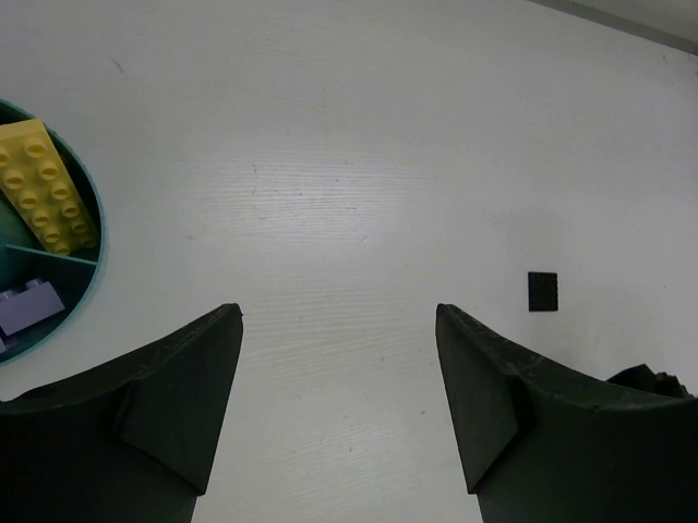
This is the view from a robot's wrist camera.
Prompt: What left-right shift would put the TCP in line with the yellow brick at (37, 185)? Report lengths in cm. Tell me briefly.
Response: Maybe 16.4 cm to the left.

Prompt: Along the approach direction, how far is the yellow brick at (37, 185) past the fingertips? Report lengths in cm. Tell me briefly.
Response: Estimated 9.7 cm.

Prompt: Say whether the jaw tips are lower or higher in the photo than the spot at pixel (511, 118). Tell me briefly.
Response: The jaw tips are lower in the photo.

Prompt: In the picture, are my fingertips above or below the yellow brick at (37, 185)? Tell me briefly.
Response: In the picture, the fingertips are below the yellow brick at (37, 185).

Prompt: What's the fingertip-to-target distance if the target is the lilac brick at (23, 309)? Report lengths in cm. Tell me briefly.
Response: Close to 20.5 cm.

